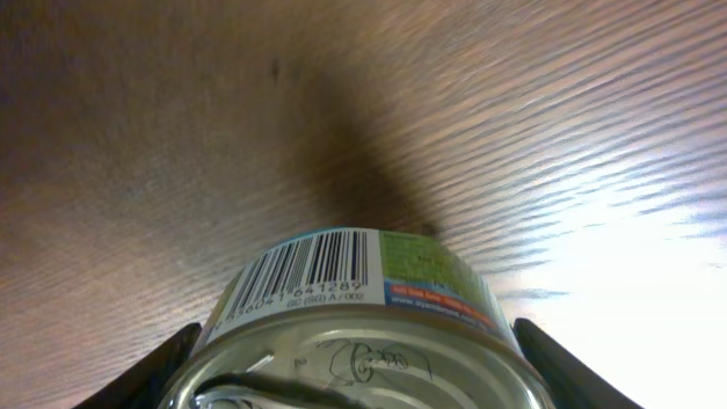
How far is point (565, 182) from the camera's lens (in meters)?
0.109

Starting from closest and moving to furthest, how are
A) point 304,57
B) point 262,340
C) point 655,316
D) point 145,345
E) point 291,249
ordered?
point 262,340
point 291,249
point 304,57
point 655,316
point 145,345

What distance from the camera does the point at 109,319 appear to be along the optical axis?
0.142 metres

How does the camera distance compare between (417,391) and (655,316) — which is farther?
(655,316)

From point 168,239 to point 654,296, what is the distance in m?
0.160

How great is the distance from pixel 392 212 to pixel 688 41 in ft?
0.285

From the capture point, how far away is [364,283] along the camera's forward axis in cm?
6.5

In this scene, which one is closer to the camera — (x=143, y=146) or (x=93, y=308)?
(x=143, y=146)

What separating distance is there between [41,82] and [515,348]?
14.3 centimetres

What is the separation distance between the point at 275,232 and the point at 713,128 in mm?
128

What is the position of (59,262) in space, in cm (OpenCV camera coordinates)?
(-10.9, 2.1, 13.4)

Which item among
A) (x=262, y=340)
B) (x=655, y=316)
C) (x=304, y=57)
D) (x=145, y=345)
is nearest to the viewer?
(x=262, y=340)

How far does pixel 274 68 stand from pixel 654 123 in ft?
0.342

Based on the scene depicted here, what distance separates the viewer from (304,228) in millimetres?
121

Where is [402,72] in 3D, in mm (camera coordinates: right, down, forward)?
(11, -36, 101)

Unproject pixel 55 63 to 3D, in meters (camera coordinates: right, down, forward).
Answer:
(-0.089, -0.041, 0.107)

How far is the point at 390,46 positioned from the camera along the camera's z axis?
9.9 cm

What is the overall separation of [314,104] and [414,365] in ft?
0.243

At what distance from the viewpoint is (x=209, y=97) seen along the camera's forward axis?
10.8cm

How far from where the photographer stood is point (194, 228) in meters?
0.124

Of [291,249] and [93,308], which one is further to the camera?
[93,308]

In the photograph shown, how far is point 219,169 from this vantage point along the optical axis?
4.55 inches

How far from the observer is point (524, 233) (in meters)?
0.115
